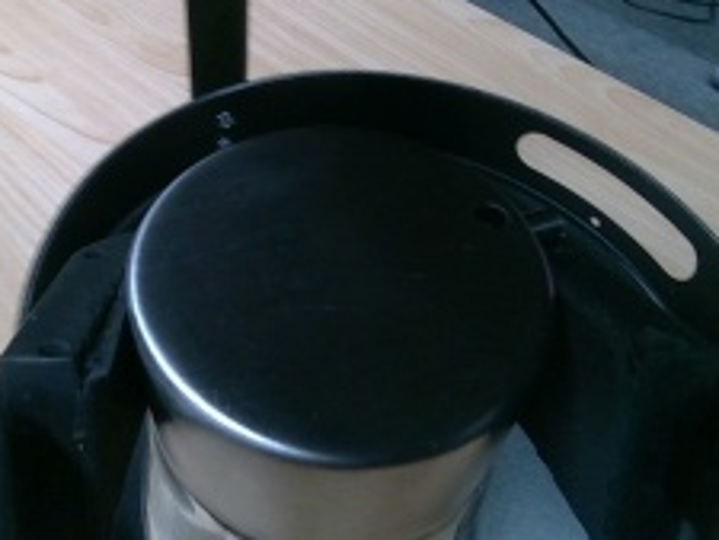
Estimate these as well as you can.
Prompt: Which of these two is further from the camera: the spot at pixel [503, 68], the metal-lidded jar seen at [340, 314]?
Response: The spot at pixel [503, 68].

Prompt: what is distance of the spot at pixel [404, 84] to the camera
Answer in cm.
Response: 31.1 cm.

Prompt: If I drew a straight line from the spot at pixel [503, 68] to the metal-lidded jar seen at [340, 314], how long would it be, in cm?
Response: 35.3 cm.

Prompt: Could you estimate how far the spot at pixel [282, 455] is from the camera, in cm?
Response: 6.4 cm.

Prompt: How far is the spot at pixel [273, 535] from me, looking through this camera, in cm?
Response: 7.4 cm.

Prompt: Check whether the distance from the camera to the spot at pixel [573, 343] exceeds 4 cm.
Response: Yes.

